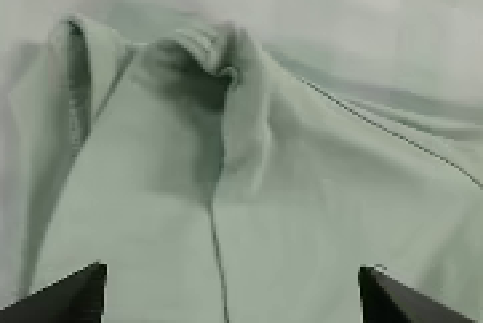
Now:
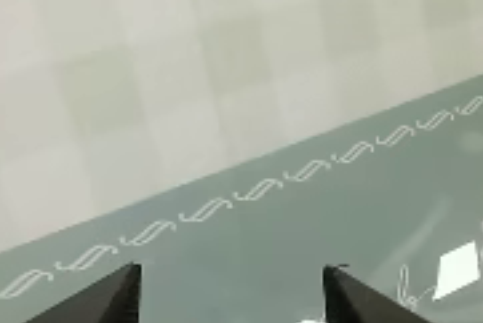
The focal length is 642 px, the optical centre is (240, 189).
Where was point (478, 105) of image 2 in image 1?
out of view
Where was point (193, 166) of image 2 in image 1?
out of view
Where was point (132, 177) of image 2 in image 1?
out of view
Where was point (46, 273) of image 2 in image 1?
out of view
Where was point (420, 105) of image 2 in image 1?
out of view
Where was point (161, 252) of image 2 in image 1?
out of view
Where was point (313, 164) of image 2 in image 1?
out of view
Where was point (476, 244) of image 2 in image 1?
out of view
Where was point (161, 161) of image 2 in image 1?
out of view
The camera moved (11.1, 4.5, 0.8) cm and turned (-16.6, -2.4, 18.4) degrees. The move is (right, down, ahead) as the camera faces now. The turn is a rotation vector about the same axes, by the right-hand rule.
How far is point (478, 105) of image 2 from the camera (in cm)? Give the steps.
In image 1: out of view, so can't triangulate
Depth ≈ 43.7 cm
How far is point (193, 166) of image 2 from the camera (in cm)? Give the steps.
In image 1: out of view, so can't triangulate
Depth ≈ 34.3 cm
